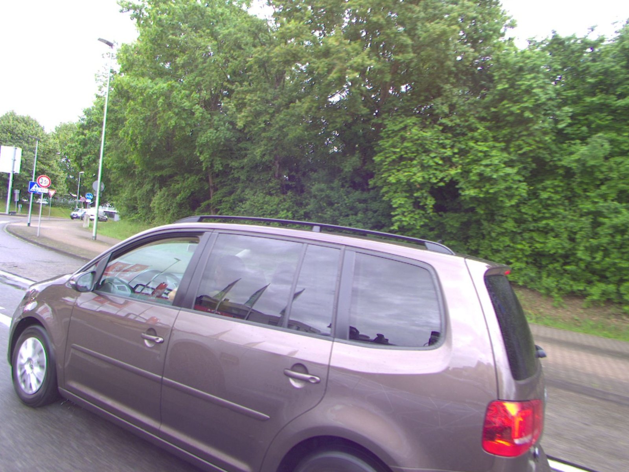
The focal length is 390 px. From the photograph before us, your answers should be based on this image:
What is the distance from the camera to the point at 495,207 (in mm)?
13423

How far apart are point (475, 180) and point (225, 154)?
46.6ft

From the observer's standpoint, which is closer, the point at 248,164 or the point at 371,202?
the point at 371,202

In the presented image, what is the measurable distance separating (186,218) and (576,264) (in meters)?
22.3

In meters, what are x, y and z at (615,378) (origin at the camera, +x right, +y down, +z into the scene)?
(4.86, 2.22, 6.36)

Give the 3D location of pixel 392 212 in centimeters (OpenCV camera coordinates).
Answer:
(301, -89, 1524)

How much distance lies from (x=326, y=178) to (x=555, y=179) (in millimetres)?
8304

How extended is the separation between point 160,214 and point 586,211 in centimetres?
2265

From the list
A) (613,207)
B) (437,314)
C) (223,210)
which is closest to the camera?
(437,314)

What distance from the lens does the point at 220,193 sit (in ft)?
72.9

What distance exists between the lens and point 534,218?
521 inches

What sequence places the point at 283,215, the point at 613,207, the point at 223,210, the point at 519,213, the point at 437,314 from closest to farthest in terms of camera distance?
the point at 437,314, the point at 613,207, the point at 519,213, the point at 283,215, the point at 223,210

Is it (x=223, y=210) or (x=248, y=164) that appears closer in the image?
(x=248, y=164)

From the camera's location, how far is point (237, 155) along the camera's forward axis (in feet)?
72.7

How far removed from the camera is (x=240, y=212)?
24383 millimetres

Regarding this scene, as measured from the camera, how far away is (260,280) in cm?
258

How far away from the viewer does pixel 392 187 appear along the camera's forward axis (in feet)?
45.2

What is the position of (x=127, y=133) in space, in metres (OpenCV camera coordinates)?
(-10.66, -5.60, 21.92)

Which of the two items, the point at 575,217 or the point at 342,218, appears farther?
the point at 342,218

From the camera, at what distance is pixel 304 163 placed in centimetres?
2122

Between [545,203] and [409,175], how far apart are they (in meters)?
4.49

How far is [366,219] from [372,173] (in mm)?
1835

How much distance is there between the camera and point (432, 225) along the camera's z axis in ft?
48.5
